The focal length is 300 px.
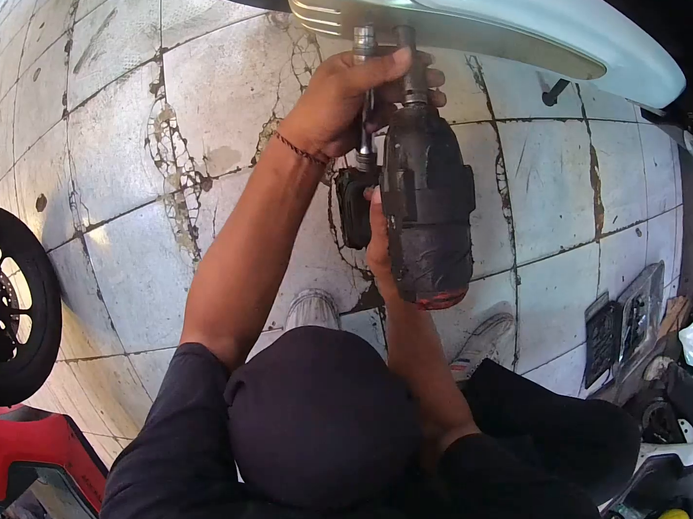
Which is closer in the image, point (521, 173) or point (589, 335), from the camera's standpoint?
point (521, 173)

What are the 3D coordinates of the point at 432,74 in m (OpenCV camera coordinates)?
(0.071, -0.151, 0.204)

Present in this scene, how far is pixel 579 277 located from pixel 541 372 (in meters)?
0.270

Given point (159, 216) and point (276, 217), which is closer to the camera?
point (276, 217)

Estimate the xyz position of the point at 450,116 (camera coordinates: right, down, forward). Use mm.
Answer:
(189, -260, 476)

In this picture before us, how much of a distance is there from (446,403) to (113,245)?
66.2 cm

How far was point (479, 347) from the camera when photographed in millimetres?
552

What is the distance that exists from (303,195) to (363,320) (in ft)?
1.118

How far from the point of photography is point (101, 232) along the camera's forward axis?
0.480 m

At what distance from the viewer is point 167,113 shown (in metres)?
0.439

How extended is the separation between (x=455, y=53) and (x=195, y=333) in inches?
24.52

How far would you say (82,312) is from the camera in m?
0.512

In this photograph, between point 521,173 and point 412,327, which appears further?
point 521,173

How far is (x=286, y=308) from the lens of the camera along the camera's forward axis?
535 millimetres

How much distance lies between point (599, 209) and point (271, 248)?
775 millimetres

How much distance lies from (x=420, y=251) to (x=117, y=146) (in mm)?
603

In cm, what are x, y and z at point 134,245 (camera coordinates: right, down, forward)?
(-42.7, -2.8, 49.4)

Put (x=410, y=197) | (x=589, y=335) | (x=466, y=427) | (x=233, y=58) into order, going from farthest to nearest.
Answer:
(x=589, y=335), (x=233, y=58), (x=466, y=427), (x=410, y=197)

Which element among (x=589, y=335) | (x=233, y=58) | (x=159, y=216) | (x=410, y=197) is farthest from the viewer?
(x=589, y=335)

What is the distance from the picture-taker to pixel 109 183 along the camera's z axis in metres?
0.458

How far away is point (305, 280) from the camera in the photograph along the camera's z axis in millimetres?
527

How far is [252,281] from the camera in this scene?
27.6 cm

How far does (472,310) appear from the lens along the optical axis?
571 millimetres
